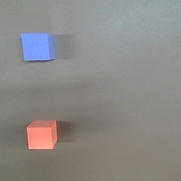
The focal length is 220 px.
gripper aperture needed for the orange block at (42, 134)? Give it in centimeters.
For the orange block at (42, 134), the width is 7.6 cm.
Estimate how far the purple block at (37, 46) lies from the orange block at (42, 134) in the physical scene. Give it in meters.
The purple block at (37, 46) lies at a distance from the orange block at (42, 134) of about 0.216 m.
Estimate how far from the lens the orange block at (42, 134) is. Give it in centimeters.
The orange block at (42, 134) has a depth from the camera of 56.7 cm.
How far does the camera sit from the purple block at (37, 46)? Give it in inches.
Seen from the camera, the purple block at (37, 46) lies at a depth of 19.9 in.
